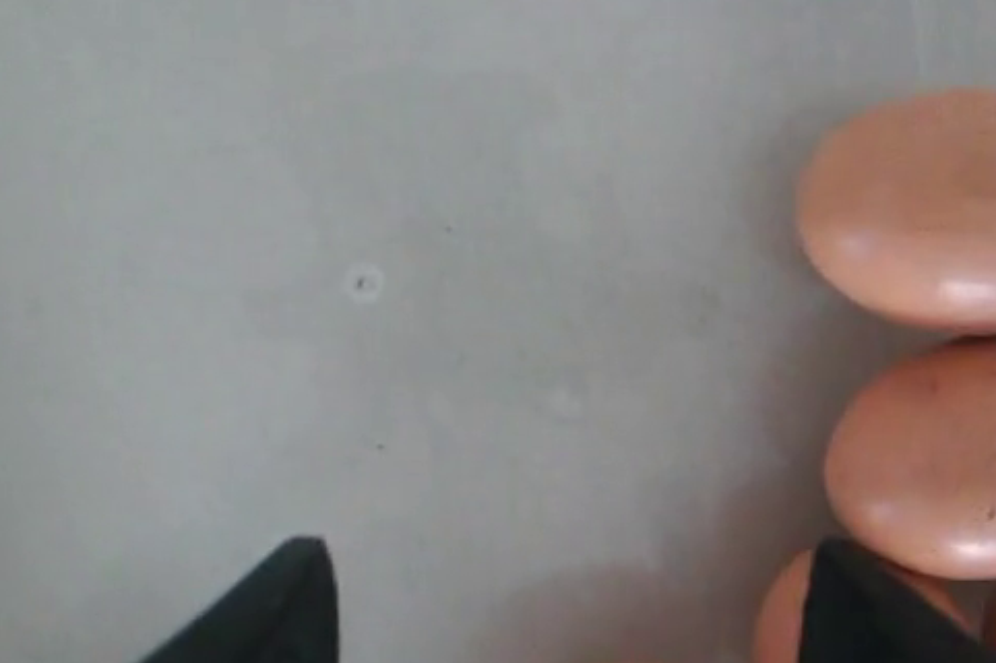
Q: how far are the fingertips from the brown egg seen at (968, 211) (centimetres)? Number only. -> 8.9
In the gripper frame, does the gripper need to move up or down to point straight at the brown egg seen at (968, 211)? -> up
